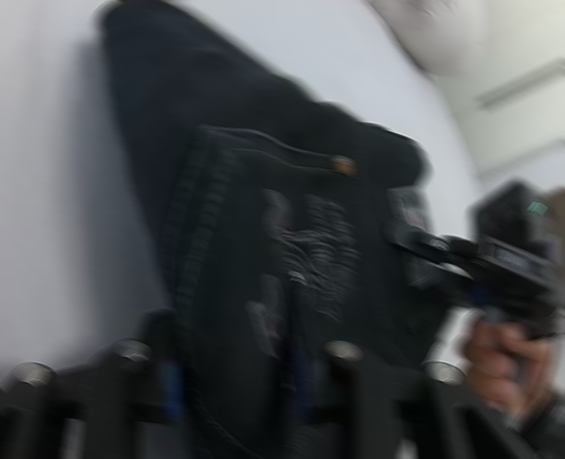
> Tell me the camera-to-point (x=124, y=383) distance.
0.064 m
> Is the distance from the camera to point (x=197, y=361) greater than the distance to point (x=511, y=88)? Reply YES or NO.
NO
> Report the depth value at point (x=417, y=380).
0.076 m
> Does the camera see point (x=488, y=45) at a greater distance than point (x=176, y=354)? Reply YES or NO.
YES
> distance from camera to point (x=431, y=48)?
0.846 m
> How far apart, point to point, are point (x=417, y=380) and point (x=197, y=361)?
0.056 m
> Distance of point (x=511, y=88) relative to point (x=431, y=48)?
1.498 m
